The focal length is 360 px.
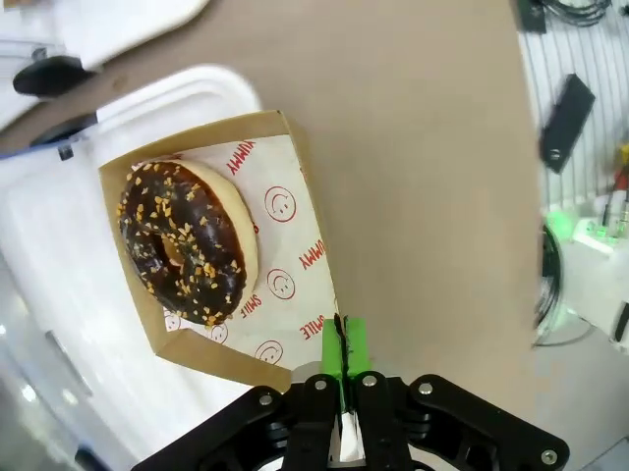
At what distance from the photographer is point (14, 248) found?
284 millimetres

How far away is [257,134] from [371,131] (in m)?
0.15

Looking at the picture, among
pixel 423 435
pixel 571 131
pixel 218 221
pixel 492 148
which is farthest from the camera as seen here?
pixel 571 131

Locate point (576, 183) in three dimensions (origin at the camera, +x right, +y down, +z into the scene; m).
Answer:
(0.419, -0.091, 0.454)

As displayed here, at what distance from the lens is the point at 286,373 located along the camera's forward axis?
19.4 cm

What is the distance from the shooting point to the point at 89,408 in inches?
13.82

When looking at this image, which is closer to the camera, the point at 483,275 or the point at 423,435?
the point at 423,435

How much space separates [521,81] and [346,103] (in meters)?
0.17

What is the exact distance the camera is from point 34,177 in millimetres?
264

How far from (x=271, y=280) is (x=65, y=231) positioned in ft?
0.81

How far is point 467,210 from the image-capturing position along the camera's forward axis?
0.31 meters

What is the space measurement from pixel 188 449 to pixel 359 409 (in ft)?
0.16

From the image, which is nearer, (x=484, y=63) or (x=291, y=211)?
(x=291, y=211)

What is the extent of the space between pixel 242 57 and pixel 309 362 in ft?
0.75

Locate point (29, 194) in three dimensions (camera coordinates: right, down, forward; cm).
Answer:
(-28.2, -4.5, 27.2)

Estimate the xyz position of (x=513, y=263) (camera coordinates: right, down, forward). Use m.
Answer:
(0.212, 0.025, 0.336)

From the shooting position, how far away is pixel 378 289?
0.33 meters

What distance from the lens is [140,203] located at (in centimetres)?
16.6

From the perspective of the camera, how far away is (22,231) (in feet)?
0.93

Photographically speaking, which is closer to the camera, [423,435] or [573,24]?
[423,435]

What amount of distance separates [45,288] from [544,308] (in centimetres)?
69.6

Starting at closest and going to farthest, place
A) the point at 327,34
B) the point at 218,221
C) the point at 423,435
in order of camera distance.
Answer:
the point at 423,435
the point at 218,221
the point at 327,34

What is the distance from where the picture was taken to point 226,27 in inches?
9.52
